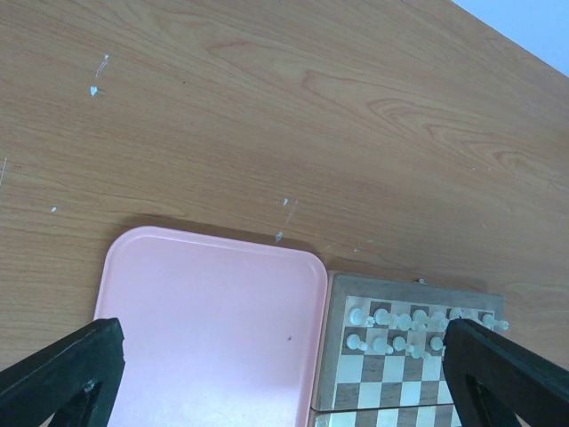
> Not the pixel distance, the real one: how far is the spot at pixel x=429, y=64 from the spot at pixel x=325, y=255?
The distance from the spot at pixel x=429, y=64 to the spot at pixel x=325, y=255 is 30.3 cm.
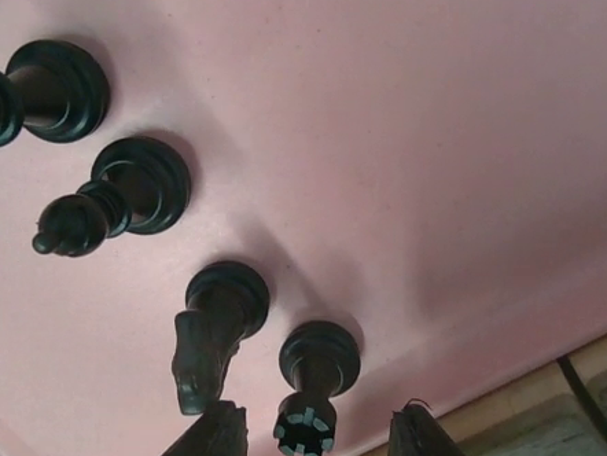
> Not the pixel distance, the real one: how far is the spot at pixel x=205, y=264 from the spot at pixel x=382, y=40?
The distance from the spot at pixel x=205, y=264 to the spot at pixel x=382, y=40 is 5.7 cm.
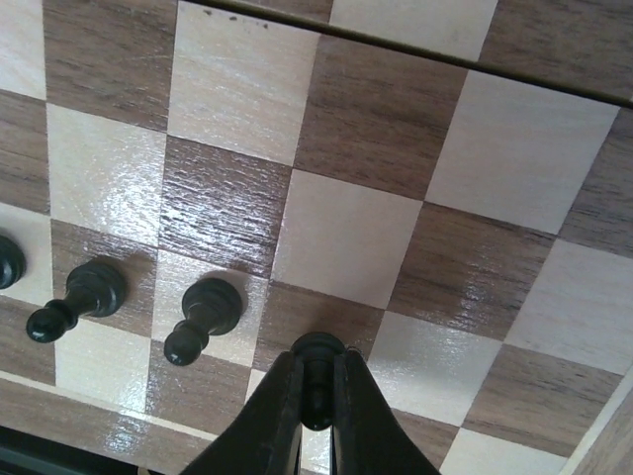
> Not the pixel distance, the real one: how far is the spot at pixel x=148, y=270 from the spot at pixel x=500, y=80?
The distance from the spot at pixel x=148, y=270 to the spot at pixel x=500, y=80 is 9.6 cm.
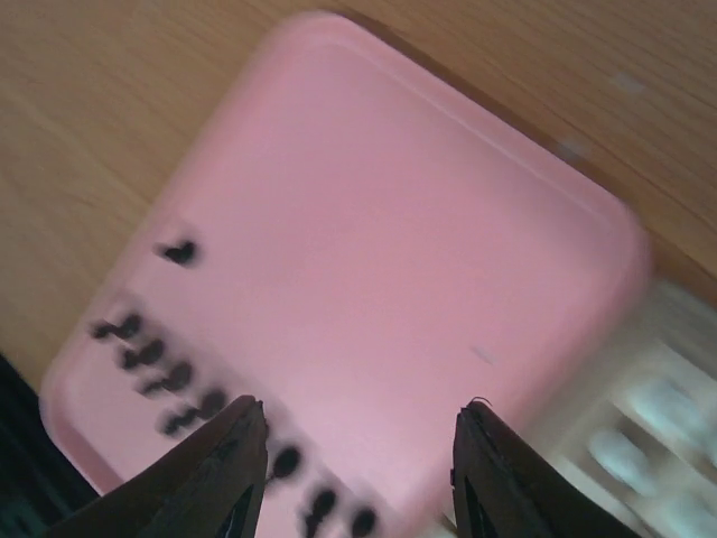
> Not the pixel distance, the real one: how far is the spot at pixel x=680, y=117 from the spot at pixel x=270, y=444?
The distance from the spot at pixel x=680, y=117 to the spot at pixel x=270, y=444 is 26.2 cm.
